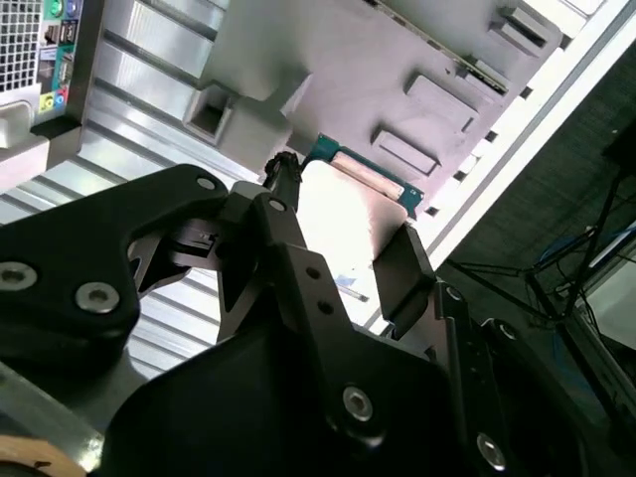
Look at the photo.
Q: For the log: distance between the grey fixture at pixel (349, 71) and the spot at pixel (400, 71)?
A. 5.6 centimetres
B. 8.1 centimetres
C. 11.7 centimetres
D. 3.9 centimetres
A: D
Q: For the log: distance between the spot at pixel (451, 264) and the spot at pixel (484, 240)?
A. 9.7 centimetres
B. 5.6 centimetres
C. 16.9 centimetres
A: C
Q: For the log: distance between the spot at pixel (518, 238) and the spot at pixel (203, 164)?
A. 26.9 centimetres
B. 57.0 centimetres
C. 121.0 centimetres
A: C
Q: For the log: distance between the spot at pixel (103, 140) and the spot at pixel (180, 310)?
A. 72.0 centimetres
B. 19.9 centimetres
C. 37.8 centimetres
A: B
Q: Camera distance of the grey fixture at pixel (349, 71)?
A. 58.3 centimetres
B. 29.8 centimetres
C. 113.8 centimetres
A: B
